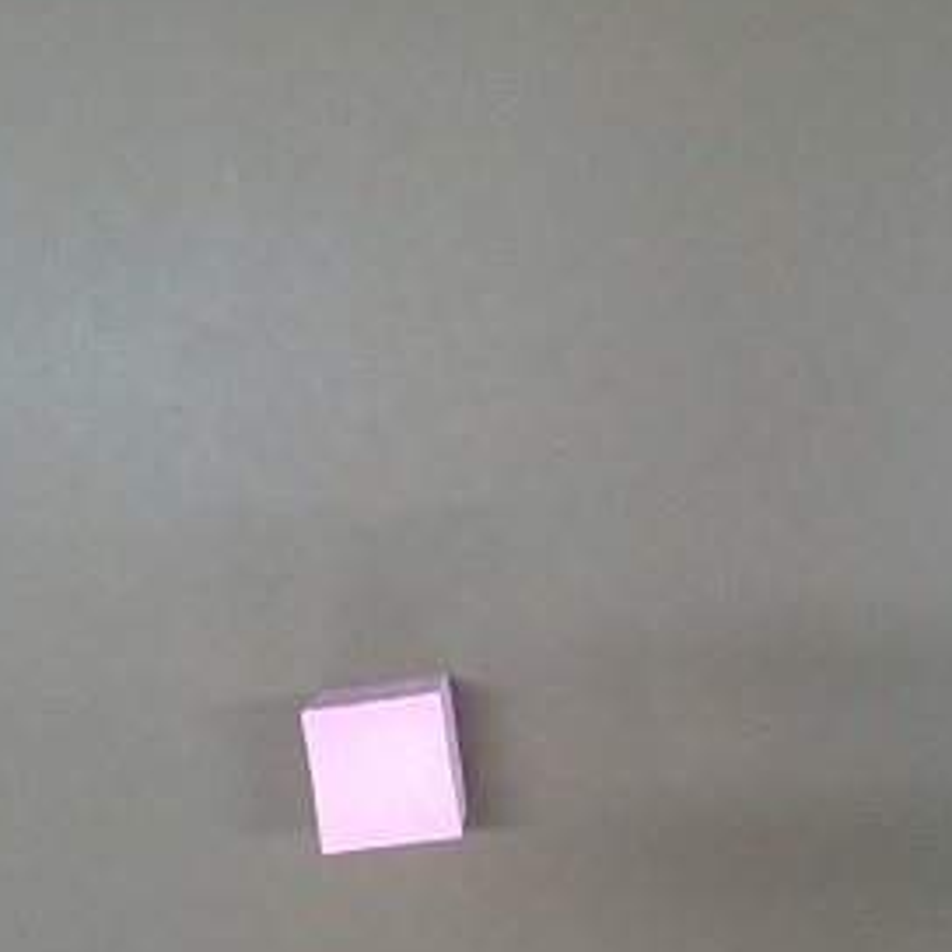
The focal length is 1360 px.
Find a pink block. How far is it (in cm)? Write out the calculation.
Location: (383, 743)
Edges: (374, 688), (396, 844)
Size in pixels = sqrt((396 - 374)**2 + (844 - 688)**2) = 158 px
True size ~ 6.6 cm
Depth = focal length * true size / size in pixels = 1360 * 6.6 / 158 = 56.8 cm
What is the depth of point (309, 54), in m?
0.591
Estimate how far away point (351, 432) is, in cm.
60.9
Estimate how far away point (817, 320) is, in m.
0.607
